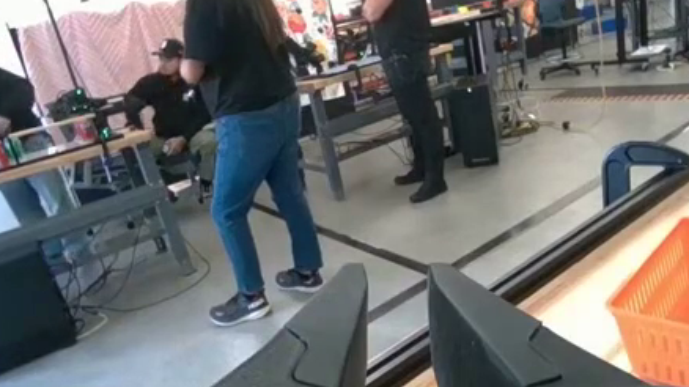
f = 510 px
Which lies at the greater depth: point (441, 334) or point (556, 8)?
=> Point (556, 8)
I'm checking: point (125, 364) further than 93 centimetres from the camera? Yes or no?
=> Yes
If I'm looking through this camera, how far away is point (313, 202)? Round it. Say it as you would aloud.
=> Three hundred fifty-five centimetres
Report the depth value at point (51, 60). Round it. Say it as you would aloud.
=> Three hundred thirty-three centimetres
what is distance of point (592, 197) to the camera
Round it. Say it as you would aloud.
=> Two hundred fifty-eight centimetres
